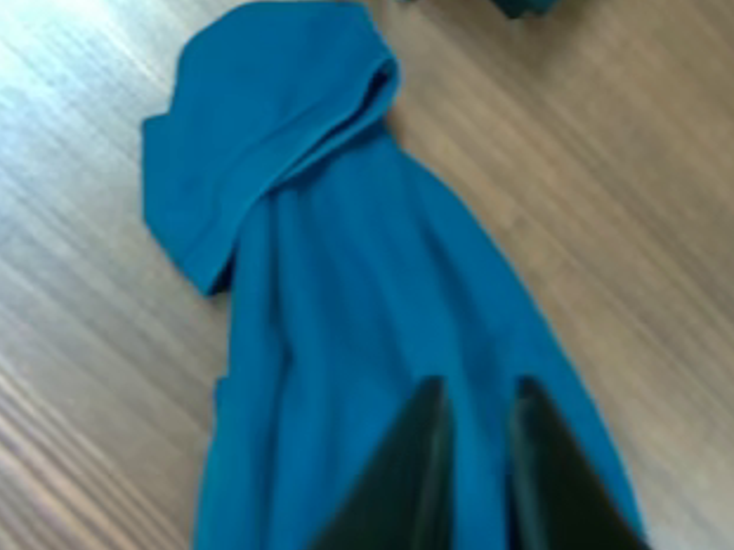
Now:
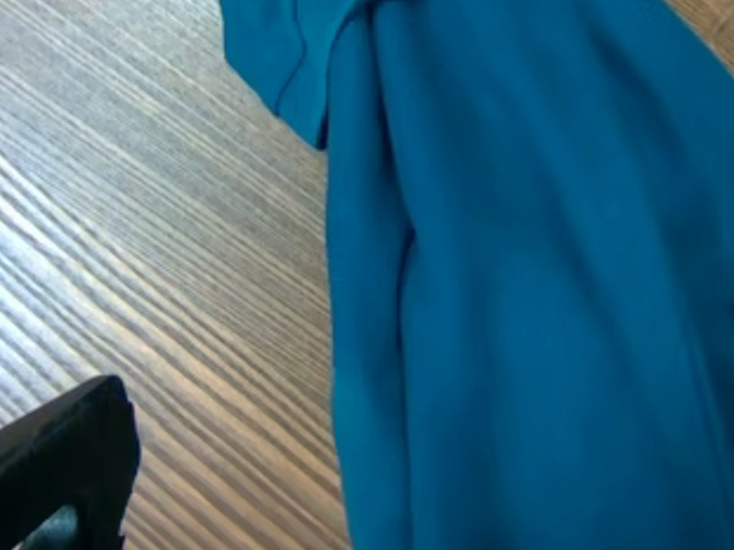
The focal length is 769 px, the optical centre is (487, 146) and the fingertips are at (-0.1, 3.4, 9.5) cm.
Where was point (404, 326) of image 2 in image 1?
[279, 427]
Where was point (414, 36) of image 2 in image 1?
[302, 216]
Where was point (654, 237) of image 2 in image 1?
[456, 375]
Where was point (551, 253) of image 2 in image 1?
[384, 383]
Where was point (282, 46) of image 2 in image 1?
[195, 213]
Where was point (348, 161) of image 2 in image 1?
[251, 297]
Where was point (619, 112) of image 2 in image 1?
[436, 284]
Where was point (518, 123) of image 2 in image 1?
[367, 286]
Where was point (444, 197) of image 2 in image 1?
[312, 334]
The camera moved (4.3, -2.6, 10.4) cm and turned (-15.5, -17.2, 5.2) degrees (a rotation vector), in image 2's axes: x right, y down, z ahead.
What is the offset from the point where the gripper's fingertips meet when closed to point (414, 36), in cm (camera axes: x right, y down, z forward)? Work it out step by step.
Same point in image 1: (302, 216)
Lens distortion: small
With the camera's turn undone = (302, 216) rotated by (15.5, 17.2, -5.2) degrees = (534, 12)
Parallax in x = 534 − 414 = 120 px
Pixels from centre = 534 − 487 = 47 px
Depth = (focal length × move right − pixels from centre × move ahead) / parallax = (769 × 4.3 − 47 × 10.4) / 120 = (3306.7 − 488.8) / 120 = 2817.9 / 120 = 23.5 cm
Right of the camera = (x − centre x) × depth / focal length = (414 − 487) × 23.5 / 769 = -2.2 cm
Down from the camera = (y − centre y) × depth / focal length = (36 − 146) × 23.5 / 769 = -3.4 cm
Offset = (right, down, depth) − fingertips = (-2.2, -3.4, 23.5) − (-0.1, 3.4, 9.5) = (-2.1, -6.8, 14.0) cm
Between the fingers? no
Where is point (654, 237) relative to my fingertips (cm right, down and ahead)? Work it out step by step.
Same point in image 1: (456, 375)
Lens distortion: small
With the camera's turn undone = (456, 375) rotated by (15.5, 17.2, -5.2) degrees = (701, 155)
Parallax in y = 155 − 237 = -82 px
Pixels from centre = 155 − 146 = 9 px
Depth = (focal length × move down − pixels from centre × move ahead) / parallax = (769 × (-2.6) − 9 × 10.4) / (-82) = (-1999.4 − 93.6) / (-82) = -2093 / (-82) = 25.5 cm
Right of the camera = (x − centre x) × depth / focal length = (654 − 487) × 25.5 / 769 = 5.5 cm
Down from the camera = (y − centre y) × depth / focal length = (237 − 146) × 25.5 / 769 = 3.0 cm
Offset = (right, down, depth) − fingertips = (5.5, 3.0, 25.5) − (-0.1, 3.4, 9.5) = (5.6, -0.4, 16.0) cm
Between the fingers? no
